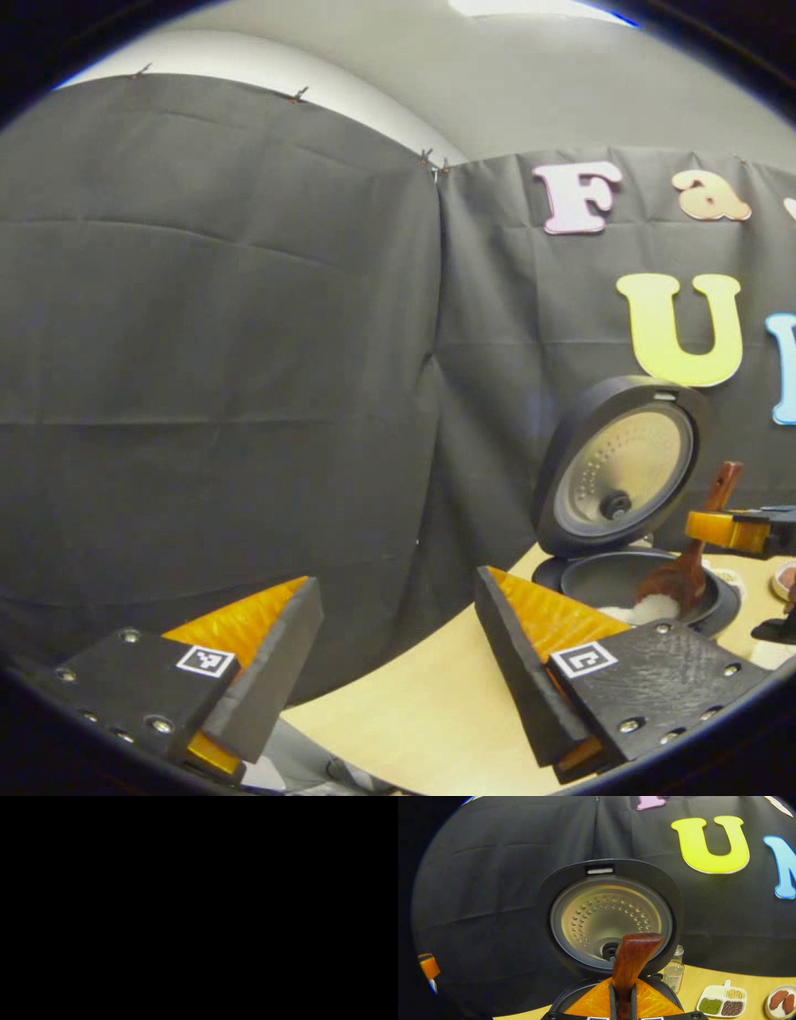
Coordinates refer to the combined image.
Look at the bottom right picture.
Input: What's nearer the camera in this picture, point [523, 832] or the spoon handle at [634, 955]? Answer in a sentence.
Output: The spoon handle at [634, 955] is closest.
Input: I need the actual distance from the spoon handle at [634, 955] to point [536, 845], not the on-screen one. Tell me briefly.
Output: Somewhere around 85.4 cm.
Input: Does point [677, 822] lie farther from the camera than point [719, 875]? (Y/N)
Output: Y
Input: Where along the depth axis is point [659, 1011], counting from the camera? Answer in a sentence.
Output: It's roughly 6.4 cm from the lens.
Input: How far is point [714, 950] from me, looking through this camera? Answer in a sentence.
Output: The camera is 43.4 cm from point [714, 950].
